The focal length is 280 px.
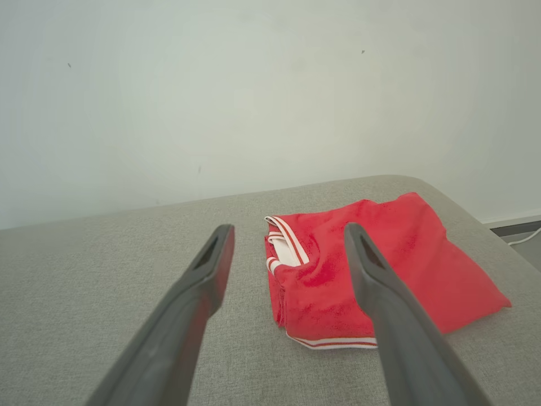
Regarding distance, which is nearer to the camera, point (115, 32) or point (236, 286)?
point (236, 286)

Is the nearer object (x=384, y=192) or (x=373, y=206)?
(x=373, y=206)

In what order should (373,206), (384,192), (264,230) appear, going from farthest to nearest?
(384,192) > (264,230) > (373,206)

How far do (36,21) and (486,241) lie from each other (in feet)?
2.55

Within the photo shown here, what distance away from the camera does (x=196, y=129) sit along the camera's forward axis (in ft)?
1.93

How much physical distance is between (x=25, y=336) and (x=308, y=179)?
530 mm

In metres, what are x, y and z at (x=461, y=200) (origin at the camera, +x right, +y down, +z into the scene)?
(0.520, -0.007, 0.706)

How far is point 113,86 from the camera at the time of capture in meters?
0.55

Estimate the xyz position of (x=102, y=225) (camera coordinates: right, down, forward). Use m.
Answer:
(-0.257, 0.034, 0.448)

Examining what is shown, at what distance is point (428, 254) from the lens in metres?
0.26

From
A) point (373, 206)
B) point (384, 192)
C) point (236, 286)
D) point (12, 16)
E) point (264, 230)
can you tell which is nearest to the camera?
point (236, 286)

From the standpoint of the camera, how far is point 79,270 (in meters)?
0.34

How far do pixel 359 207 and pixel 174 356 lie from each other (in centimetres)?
28.5

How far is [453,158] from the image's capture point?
641 mm

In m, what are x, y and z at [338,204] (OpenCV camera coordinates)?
(0.101, 0.003, 0.400)

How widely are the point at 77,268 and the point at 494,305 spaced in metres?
0.44

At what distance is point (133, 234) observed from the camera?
403 millimetres

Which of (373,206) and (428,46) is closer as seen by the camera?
(373,206)

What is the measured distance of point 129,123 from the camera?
1.902ft

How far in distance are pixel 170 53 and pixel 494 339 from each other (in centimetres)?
61.5

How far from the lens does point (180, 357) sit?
67mm

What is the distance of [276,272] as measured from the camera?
0.22m

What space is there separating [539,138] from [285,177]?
656mm
